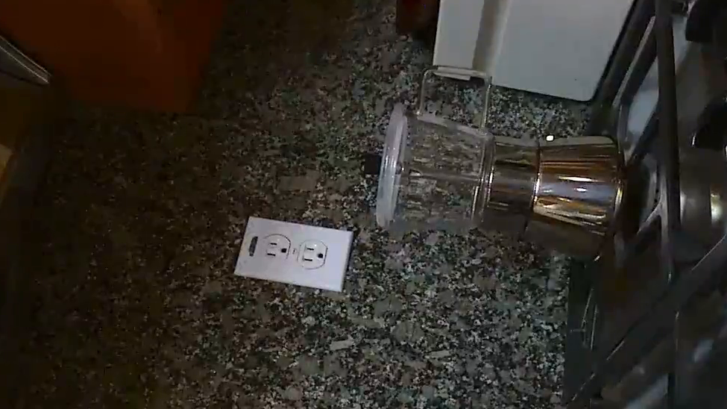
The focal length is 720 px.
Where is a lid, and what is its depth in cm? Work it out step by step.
Pixel: (398, 120)
Opposite edges: (383, 227), (399, 102)
Apparent size = √((399 − 383)² + (227 − 102)²) = 126 px
True size ≈ 9.8 cm
Depth = focal length × true size / apparent size = 720 × 9.8 / 126 = 56.0 cm
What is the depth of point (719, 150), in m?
0.366
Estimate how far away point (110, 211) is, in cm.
79.1
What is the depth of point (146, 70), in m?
0.781
